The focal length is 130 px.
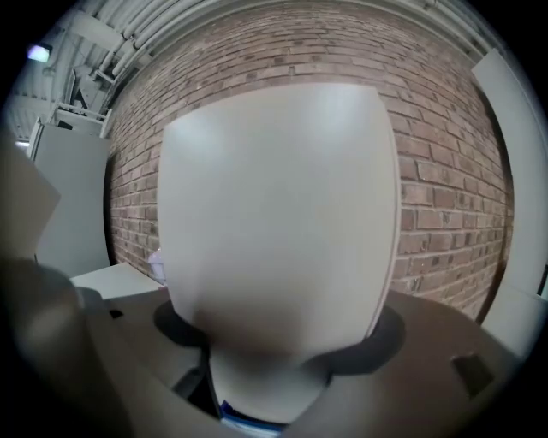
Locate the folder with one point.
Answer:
(279, 205)

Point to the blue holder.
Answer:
(247,421)

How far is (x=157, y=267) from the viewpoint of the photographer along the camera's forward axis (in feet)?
0.887
